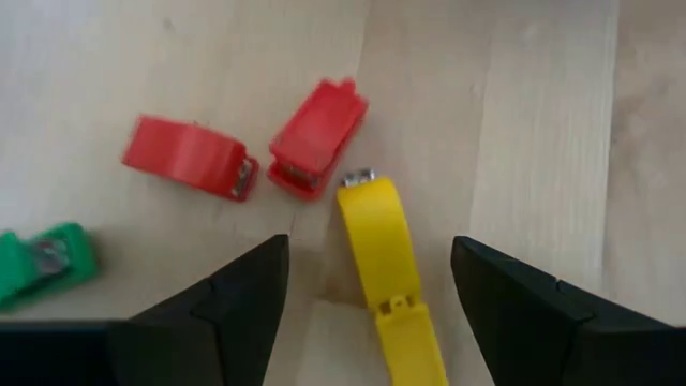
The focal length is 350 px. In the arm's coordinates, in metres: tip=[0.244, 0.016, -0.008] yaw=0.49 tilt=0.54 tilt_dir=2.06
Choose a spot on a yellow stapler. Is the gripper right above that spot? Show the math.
Yellow stapler: at (388, 277)
Where the gripper would land: (375, 252)
Offset right in the picture ≈ 0.003 m
Offset up in the picture ≈ -0.007 m
Picture right, in the arm's axes = (cos(yaw), sin(yaw)) = (cos(0.49), sin(0.49)) = (0.882, 0.471)
Picture up, in the arm's axes = (-sin(yaw), cos(yaw)) = (-0.471, 0.882)
Move = offset right * picture right + offset up * picture up = 0.003 * (0.882, 0.471) + (-0.007) * (-0.471, 0.882) = (0.006, -0.005) m
New position = tip + move = (0.244, 0.016) + (0.006, -0.005) = (0.250, 0.011) m
Length of the move = sqrt(0.006^2 + (-0.005)^2) = 0.008 m
Lined up (within 0.02 m)? 0.008 < 0.02, so yes
